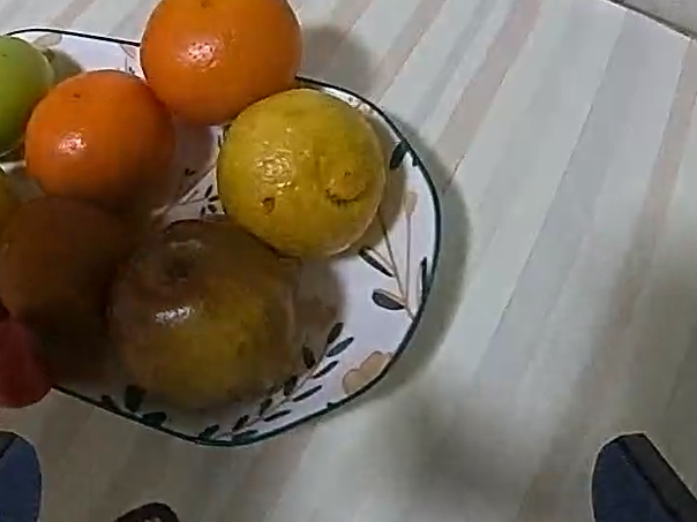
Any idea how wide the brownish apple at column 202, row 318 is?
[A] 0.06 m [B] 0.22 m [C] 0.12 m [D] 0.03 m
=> [A]
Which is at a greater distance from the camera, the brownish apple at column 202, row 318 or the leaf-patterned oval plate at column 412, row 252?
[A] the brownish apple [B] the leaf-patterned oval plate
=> [B]
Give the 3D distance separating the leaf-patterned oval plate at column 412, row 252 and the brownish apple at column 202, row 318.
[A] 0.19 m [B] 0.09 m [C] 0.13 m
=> [B]
